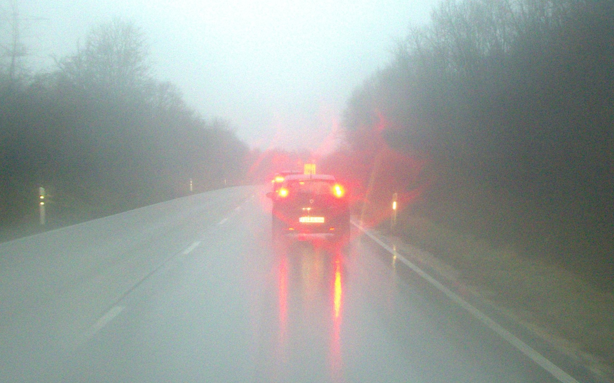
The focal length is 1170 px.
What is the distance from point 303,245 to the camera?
78.3 ft

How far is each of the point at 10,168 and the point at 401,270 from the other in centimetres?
1822

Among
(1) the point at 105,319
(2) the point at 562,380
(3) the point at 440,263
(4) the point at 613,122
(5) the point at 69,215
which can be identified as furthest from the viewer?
(5) the point at 69,215

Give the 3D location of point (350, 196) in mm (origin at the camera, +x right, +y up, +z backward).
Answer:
(890, -109, -24053)

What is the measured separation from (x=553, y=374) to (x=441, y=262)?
12.0 metres

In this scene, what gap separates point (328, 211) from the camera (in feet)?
78.3

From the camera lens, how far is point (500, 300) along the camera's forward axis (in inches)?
586

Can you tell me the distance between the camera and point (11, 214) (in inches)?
1372

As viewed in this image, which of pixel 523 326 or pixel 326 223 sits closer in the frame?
pixel 523 326

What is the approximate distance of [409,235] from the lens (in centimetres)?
3098

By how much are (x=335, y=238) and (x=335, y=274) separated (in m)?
0.74

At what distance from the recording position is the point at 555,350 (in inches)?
423

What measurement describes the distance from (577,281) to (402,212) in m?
14.7

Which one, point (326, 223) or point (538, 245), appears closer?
point (326, 223)

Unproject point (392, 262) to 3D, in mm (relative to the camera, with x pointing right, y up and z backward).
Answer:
(2264, -1857, -30930)

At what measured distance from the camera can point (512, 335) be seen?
10893 millimetres

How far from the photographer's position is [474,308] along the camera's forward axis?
43.2ft

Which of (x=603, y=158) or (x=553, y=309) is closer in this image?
(x=553, y=309)

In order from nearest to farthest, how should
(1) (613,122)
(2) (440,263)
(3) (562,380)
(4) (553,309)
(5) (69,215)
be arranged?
(3) (562,380), (4) (553,309), (2) (440,263), (1) (613,122), (5) (69,215)

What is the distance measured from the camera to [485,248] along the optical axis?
22.3 m

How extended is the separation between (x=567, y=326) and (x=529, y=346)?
5.36ft

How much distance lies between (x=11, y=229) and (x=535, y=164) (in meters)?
15.0

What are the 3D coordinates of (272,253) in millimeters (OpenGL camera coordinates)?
(-693, -1246, -23783)
